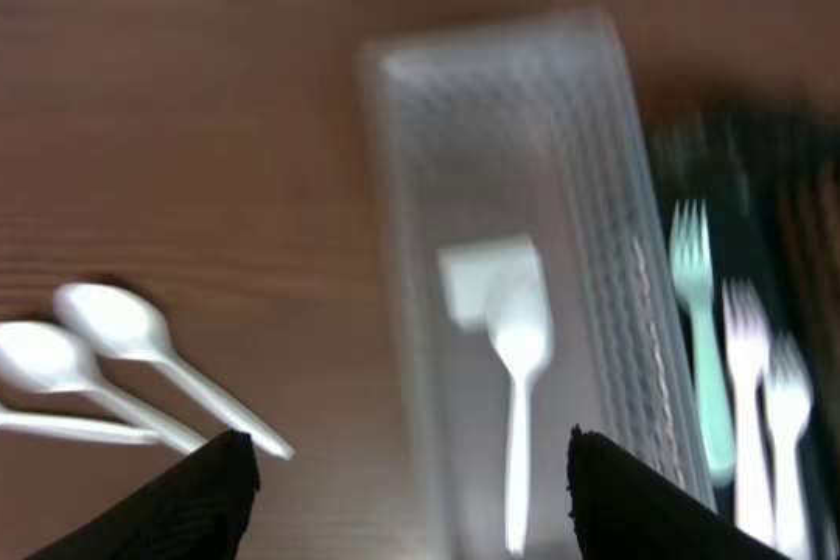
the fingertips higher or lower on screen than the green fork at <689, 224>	Lower
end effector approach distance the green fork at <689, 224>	235mm
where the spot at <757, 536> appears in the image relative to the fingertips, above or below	Below
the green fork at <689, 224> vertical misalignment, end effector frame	Down 37mm
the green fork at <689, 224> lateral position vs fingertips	Right 183mm
